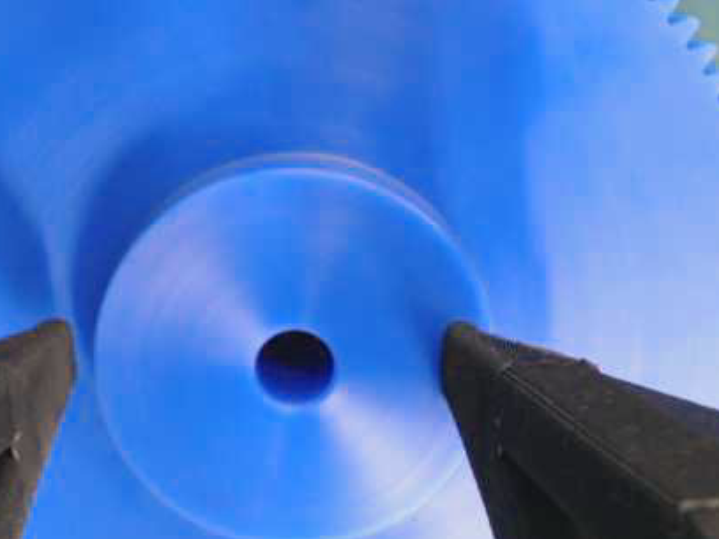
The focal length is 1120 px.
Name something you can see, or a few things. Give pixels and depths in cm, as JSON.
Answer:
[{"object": "large gear", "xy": [283, 82], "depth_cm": 16.2}]

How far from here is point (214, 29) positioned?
15.9cm

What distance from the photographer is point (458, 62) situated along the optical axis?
16.3cm

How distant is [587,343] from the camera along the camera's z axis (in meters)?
0.177

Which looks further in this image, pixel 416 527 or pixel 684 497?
pixel 416 527

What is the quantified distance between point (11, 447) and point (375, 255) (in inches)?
2.28

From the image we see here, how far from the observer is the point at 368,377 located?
0.168m

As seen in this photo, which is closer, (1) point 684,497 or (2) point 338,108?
(1) point 684,497

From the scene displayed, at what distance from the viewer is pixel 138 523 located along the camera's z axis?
0.178 metres

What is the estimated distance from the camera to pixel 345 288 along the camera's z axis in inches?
6.49

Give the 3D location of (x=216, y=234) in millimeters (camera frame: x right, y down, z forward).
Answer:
(-21, -5, 161)

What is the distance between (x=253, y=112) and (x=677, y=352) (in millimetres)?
76

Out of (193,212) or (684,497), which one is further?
(193,212)

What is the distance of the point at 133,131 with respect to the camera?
16.2 centimetres

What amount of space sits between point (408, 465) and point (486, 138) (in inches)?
2.00

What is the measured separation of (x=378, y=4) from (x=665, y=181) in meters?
0.050

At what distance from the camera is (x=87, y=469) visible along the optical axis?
6.90 inches

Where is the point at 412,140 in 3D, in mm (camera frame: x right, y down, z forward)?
(8, -19, 166)
